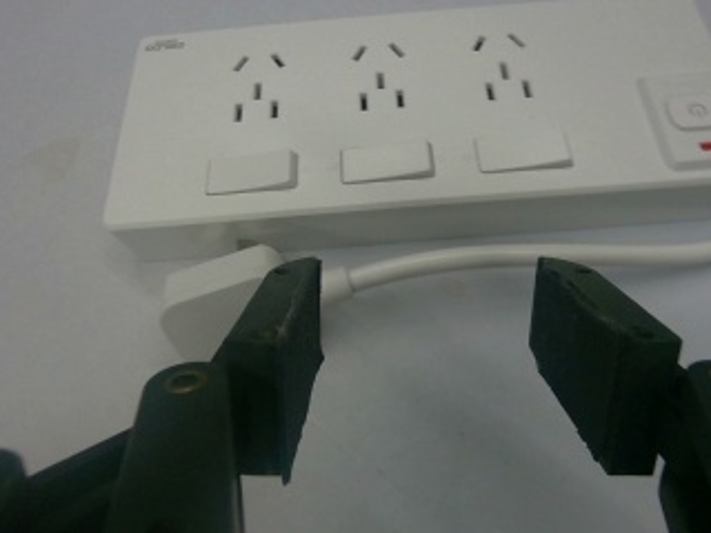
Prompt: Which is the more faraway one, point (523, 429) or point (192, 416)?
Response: point (523, 429)

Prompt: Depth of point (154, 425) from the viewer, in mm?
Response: 62 millimeters

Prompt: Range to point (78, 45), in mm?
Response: 232 millimeters

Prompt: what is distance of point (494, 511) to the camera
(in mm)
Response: 133 millimeters

